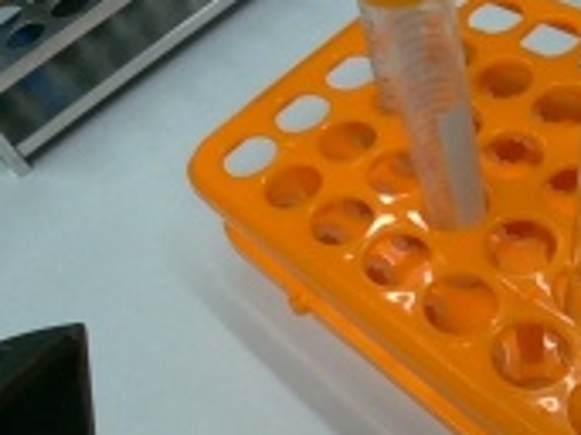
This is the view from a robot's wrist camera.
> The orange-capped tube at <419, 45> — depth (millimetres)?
146
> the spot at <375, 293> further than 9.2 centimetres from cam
Yep
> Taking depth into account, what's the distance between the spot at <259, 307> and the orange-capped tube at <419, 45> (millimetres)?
134
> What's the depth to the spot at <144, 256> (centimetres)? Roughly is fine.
29
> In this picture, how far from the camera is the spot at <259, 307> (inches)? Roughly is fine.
10
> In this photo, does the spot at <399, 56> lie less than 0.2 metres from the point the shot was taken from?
Yep
